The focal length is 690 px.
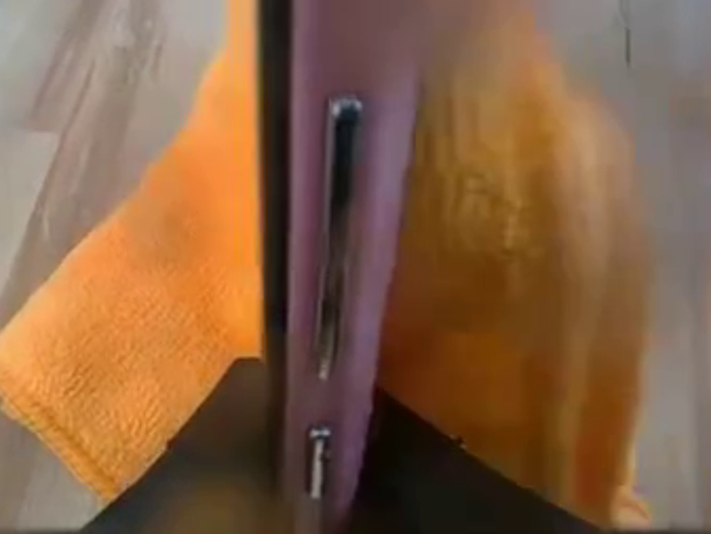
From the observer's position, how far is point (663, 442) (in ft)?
0.586

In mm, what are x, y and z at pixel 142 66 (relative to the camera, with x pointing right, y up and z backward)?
(-72, 68, -222)

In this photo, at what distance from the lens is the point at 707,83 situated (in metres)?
0.230

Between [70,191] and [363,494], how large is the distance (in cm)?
16.1

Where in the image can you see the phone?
[325,146]

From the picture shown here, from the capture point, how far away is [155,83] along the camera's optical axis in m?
0.219

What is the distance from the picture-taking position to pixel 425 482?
0.069 metres

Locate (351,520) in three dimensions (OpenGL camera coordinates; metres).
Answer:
(-0.001, -0.028, -0.076)

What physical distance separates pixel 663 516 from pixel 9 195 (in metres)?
0.196

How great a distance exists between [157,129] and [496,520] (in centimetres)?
17.9

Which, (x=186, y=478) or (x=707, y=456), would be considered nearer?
(x=186, y=478)

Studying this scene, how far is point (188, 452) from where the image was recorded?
7.1 cm

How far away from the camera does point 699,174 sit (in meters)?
0.215

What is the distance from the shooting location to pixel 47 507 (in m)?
0.156

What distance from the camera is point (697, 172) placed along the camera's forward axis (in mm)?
215

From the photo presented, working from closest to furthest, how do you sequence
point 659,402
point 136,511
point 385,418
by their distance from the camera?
point 136,511 < point 385,418 < point 659,402

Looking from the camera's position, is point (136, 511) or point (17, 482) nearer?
point (136, 511)

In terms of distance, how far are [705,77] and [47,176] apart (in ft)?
0.675
